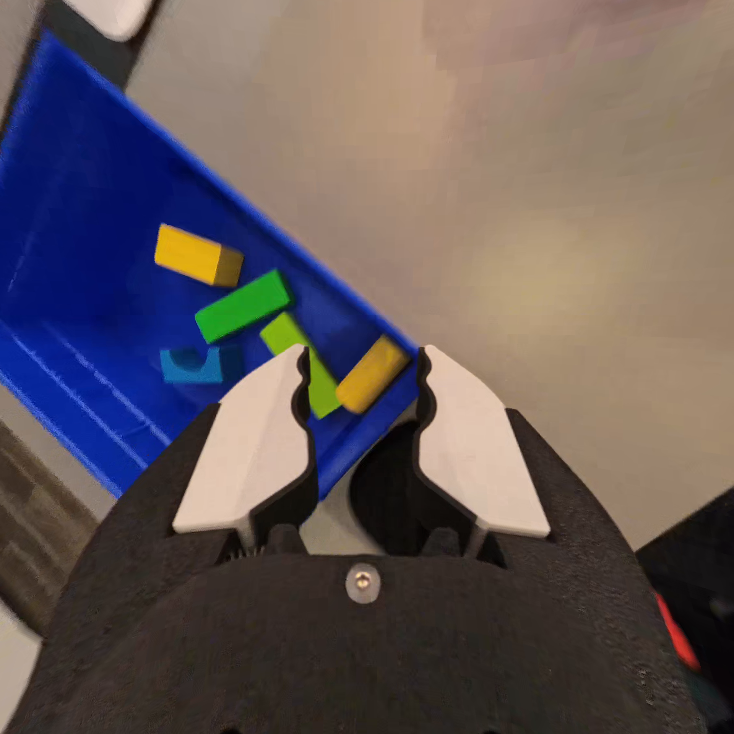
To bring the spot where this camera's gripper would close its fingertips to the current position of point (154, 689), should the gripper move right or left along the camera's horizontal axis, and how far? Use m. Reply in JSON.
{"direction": "left", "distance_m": 0.026}

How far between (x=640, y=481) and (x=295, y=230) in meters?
0.331

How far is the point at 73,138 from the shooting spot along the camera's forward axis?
0.206 m

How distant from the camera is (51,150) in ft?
0.666

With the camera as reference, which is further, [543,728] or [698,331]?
[698,331]

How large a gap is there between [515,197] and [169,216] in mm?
294

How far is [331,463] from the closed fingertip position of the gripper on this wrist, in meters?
0.121

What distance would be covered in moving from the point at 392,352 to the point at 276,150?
0.195 metres

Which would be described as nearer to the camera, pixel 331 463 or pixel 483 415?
pixel 483 415

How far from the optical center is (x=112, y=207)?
0.824 ft

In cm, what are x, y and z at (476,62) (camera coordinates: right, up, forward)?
(7.6, 21.2, 21.4)

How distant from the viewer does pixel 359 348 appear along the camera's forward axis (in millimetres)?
261

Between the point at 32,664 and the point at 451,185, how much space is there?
2.806 m

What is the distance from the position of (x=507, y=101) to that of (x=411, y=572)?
0.286 metres

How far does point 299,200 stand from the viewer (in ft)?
0.840

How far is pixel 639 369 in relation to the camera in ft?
0.712

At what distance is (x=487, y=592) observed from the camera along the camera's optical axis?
49 mm

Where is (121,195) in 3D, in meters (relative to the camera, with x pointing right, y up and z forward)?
(-0.200, 0.140, 0.251)

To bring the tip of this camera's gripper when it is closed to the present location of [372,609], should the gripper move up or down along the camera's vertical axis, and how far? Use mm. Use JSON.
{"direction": "down", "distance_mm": 44}

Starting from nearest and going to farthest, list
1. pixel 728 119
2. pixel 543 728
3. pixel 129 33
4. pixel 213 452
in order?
1. pixel 543 728
2. pixel 213 452
3. pixel 728 119
4. pixel 129 33

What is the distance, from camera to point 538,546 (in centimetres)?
5.9

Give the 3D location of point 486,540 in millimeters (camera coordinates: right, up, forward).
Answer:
(24, -35, 62)

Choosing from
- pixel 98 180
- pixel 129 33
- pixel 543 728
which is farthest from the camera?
pixel 129 33

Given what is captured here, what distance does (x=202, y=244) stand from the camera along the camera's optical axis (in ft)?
0.802

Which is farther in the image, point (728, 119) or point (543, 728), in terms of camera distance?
point (728, 119)

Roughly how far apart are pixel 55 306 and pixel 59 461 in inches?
8.37

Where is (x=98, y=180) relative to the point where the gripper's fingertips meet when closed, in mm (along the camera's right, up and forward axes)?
(-202, 133, 88)
